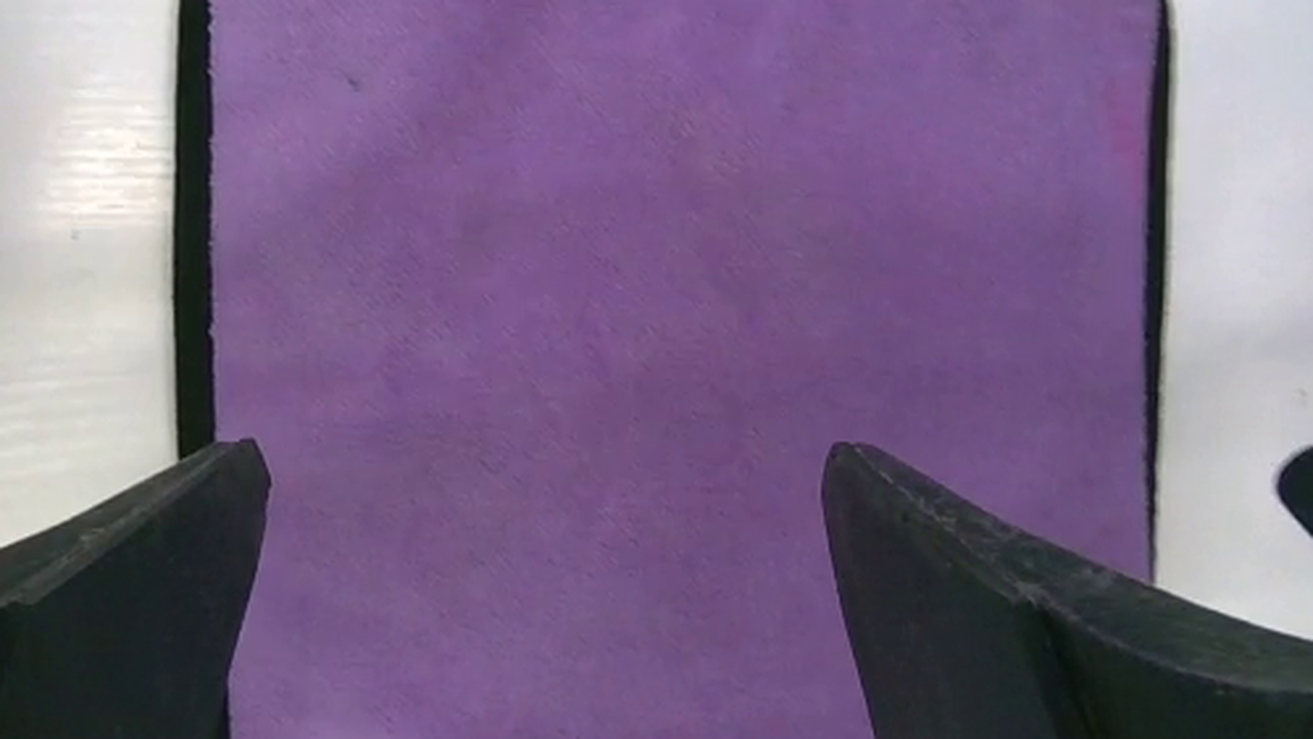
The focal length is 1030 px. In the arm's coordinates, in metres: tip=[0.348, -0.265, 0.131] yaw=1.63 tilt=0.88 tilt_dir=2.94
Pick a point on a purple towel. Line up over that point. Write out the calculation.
Purple towel: pixel (638, 180)
Where the gripper would land: (424, 393)
Gap right in the picture ≈ 0.056 m
Gap up in the picture ≈ 0.055 m
Picture right, in the arm's axes = (cos(yaw), sin(yaw)) = (cos(1.63), sin(1.63)) = (-0.059, 0.998)
Picture up, in the arm's axes = (-sin(yaw), cos(yaw)) = (-0.998, -0.059)
Move = gap right × picture right + gap up × picture up = 0.056 × (-0.059, 0.998) + 0.055 × (-0.998, -0.059) = (-0.058, 0.053) m
New position = tip + move = (0.348, -0.265) + (-0.058, 0.053) = (0.290, -0.212) m
Distance to move = √((-0.058)² + 0.053²) = 0.079 m
Already lined up (within 0.02 m)? 0.079 ≥ 0.02, so no
